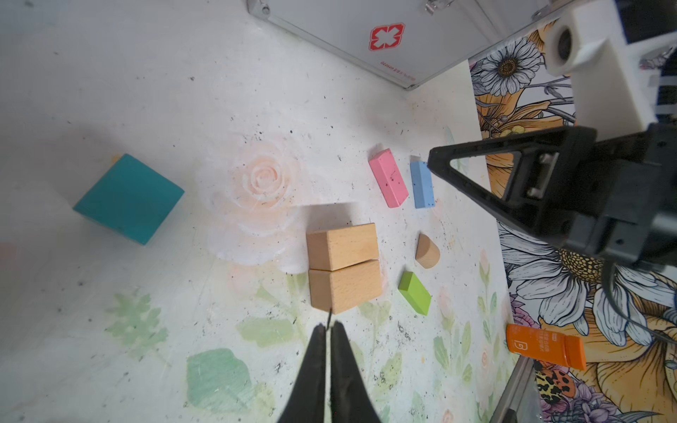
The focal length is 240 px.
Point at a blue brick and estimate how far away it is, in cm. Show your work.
Position in the image: (421, 177)
Endpoints: (419, 161), (425, 207)
Size in pixels = sqrt((425 - 419)^2 + (207 - 161)^2) = 46 px
Actual size ≈ 5.9 cm
Distance = focal length * actual size / size in pixels = 240 * 5.9 / 46 = 30.8 cm
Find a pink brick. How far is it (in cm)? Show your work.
Position in the image: (384, 166)
Endpoints: (378, 153), (400, 204)
Size in pixels = sqrt((400 - 378)^2 + (204 - 153)^2) = 56 px
Actual size ≈ 6.2 cm
Distance = focal length * actual size / size in pixels = 240 * 6.2 / 56 = 26.6 cm
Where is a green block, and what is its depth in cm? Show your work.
Position in the image: (412, 289)
Endpoints: (402, 276), (428, 310)
Size in pixels = sqrt((428 - 402)^2 + (310 - 276)^2) = 43 px
Actual size ≈ 5.4 cm
Distance = focal length * actual size / size in pixels = 240 * 5.4 / 43 = 30.1 cm
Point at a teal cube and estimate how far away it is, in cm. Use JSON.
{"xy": [132, 197], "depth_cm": 11.1}
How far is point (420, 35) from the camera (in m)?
0.246
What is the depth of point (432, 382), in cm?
29.8
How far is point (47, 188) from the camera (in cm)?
11.4
